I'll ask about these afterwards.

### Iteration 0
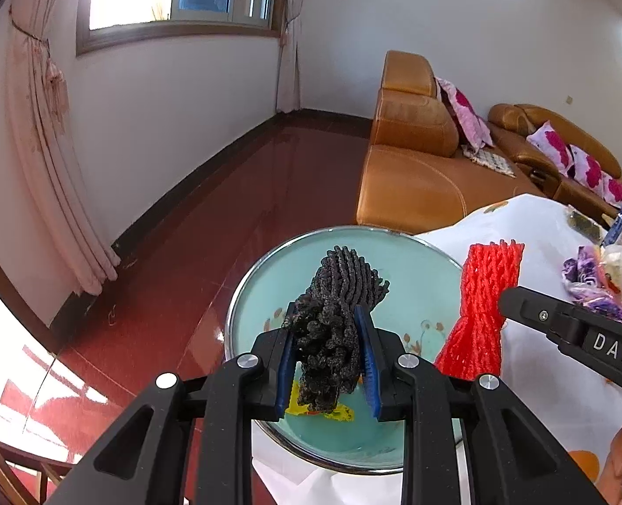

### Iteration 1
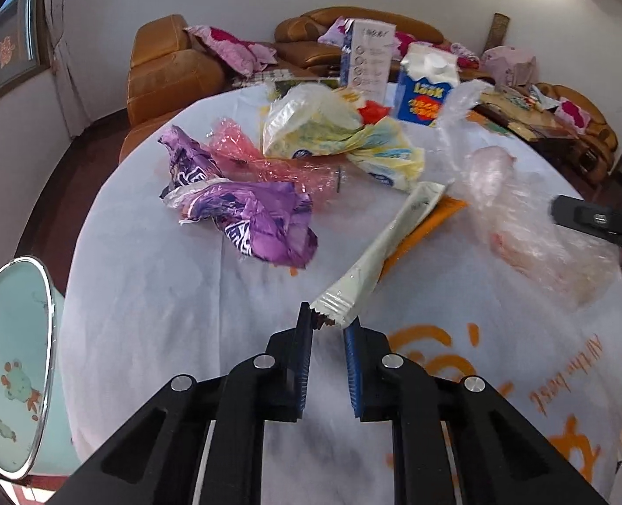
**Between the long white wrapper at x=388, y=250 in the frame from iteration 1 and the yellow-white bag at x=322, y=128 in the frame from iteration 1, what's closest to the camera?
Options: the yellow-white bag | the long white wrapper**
the long white wrapper

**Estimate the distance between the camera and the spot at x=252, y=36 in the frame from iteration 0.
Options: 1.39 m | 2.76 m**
1.39 m


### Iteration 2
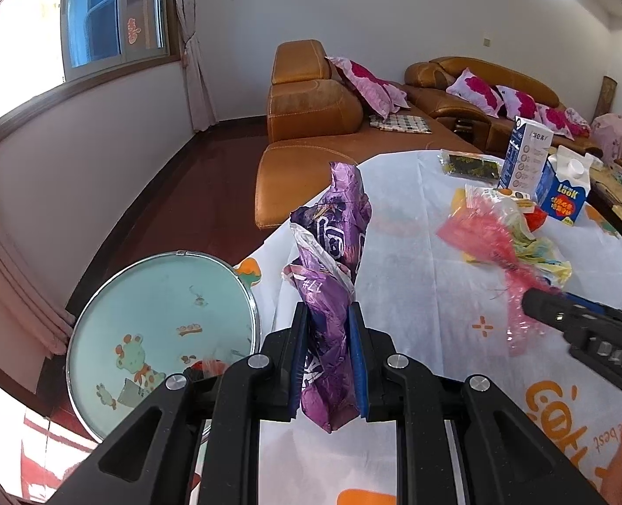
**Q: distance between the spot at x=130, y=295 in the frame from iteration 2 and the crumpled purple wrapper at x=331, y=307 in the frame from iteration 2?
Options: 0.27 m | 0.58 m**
0.27 m


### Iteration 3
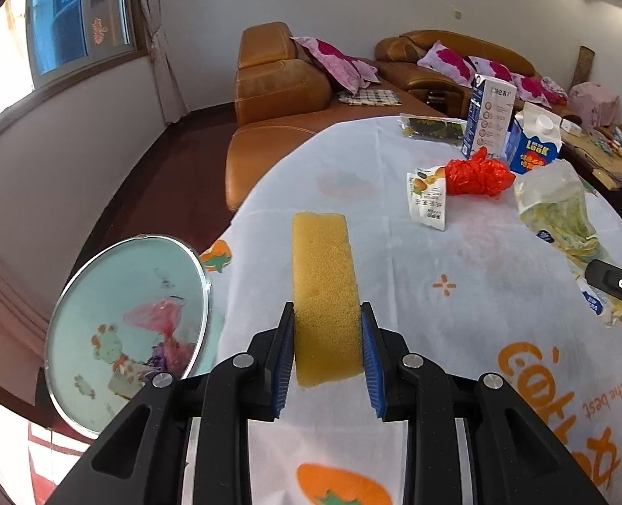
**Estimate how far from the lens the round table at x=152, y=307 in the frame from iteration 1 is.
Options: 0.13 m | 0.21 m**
0.13 m

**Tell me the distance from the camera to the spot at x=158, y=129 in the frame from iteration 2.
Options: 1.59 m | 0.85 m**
1.59 m

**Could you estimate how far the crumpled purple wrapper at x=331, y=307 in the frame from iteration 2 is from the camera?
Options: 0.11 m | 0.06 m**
0.11 m

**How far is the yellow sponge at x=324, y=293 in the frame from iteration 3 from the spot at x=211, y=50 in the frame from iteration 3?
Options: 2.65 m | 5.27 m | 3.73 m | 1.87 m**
2.65 m

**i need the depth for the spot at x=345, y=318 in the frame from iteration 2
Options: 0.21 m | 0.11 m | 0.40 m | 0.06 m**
0.11 m

